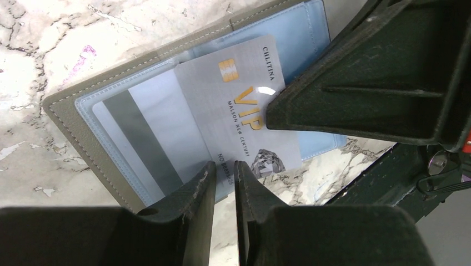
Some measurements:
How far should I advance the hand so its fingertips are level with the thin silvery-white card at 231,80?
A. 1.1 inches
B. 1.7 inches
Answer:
A
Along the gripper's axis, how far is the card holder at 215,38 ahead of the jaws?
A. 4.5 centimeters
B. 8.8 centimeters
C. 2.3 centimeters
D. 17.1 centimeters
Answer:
A
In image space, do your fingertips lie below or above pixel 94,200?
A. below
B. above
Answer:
B
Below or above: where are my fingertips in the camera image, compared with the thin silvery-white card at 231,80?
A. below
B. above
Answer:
A
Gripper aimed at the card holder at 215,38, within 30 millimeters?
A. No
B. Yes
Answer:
A
